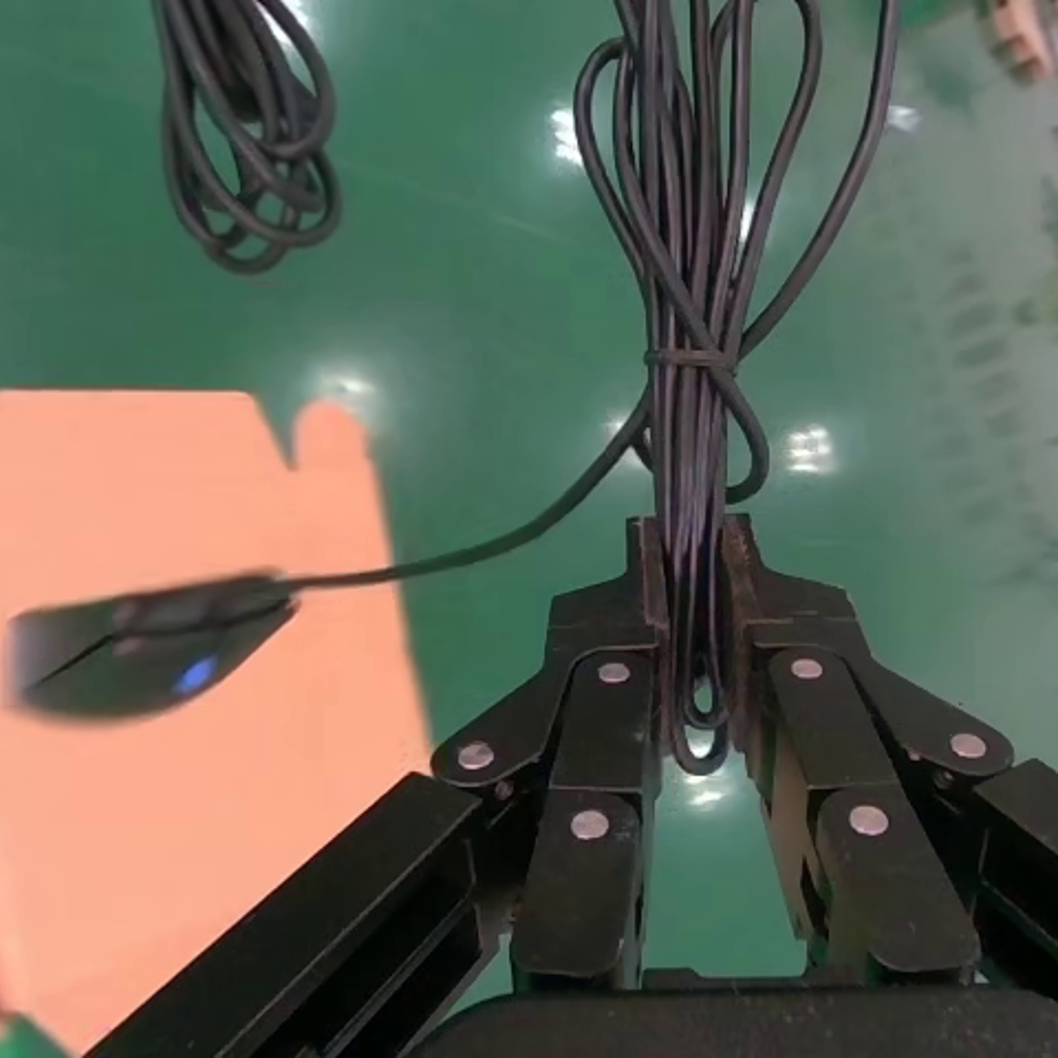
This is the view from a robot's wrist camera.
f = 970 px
The physical width of the mouse @ (106, 677) comes out to 5.9 centimetres.
